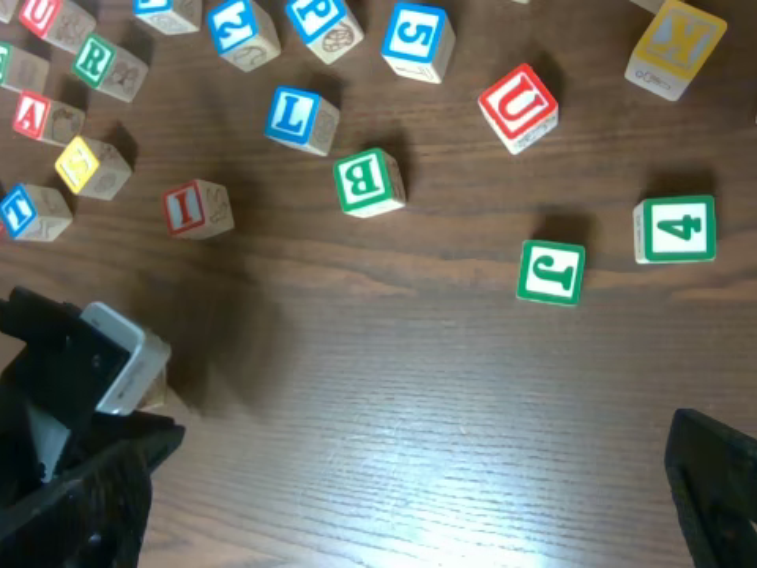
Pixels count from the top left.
**Sliding the blue-lettered cube located at (302, 125) away from the green-lettered cube located at (672, 220)? Push it left or right, as the camera sees it?**
Left.

**Suppose the blue-lettered cube located at (302, 125) is moved to where the yellow-topped cube located at (683, 33) now sits. Which way does it go in the image, left or right?**
Right.

**Could the gripper sweep through the whole left half of the photo and hit the yellow-topped cube located at (683, 33)?**
No.

